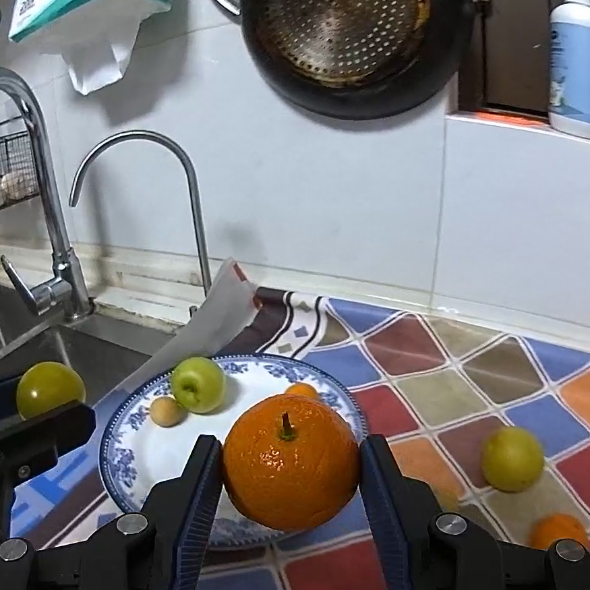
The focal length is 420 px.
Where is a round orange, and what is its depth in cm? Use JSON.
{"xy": [290, 448], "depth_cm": 10.5}
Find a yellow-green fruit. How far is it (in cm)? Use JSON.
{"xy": [511, 460], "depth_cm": 25.6}
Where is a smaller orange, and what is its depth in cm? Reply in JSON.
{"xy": [552, 528], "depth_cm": 20.8}
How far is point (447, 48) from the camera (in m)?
0.278
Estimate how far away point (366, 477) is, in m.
0.104
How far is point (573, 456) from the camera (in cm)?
29.1
